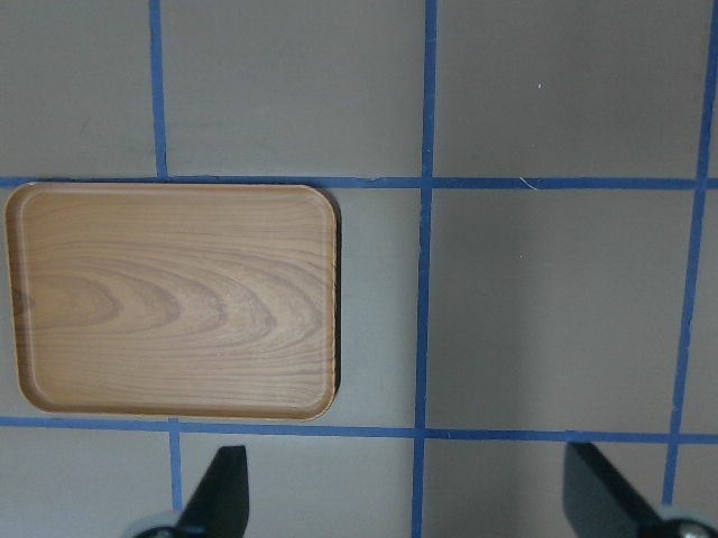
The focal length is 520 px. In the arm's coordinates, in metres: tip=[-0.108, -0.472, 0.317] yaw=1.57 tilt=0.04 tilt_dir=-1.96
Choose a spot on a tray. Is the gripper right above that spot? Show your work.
Tray: pixel (168, 299)
Where the gripper would land: (391, 297)
Offset right in the image: about -0.211 m
Offset up in the image: about 0.002 m
Image right, in the arm's axes = (cos(yaw), sin(yaw)) = (cos(1.57), sin(1.57)) = (0.001, 1.000)
Image up, in the arm's axes = (-sin(yaw), cos(yaw)) = (-1.000, 0.001)
Move = offset right * image right + offset up * image up = -0.211 * (0.001, 1.000) + 0.002 * (-1.000, 0.001) = (-0.002, -0.211) m
Target = tip + move = (-0.108, -0.472) + (-0.002, -0.211) = (-0.110, -0.683) m
Length of the move = sqrt((-0.002)^2 + (-0.211)^2) = 0.211 m
Lined up (within 0.02 m)? 0.211 >= 0.02, so no
